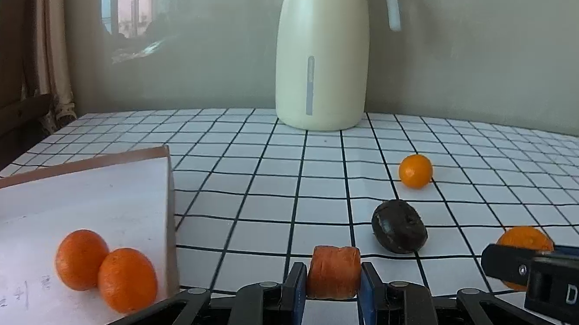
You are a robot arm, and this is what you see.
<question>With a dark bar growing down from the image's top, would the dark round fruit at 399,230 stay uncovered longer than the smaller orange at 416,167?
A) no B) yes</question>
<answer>B</answer>
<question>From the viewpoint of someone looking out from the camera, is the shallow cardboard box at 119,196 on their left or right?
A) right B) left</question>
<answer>B</answer>
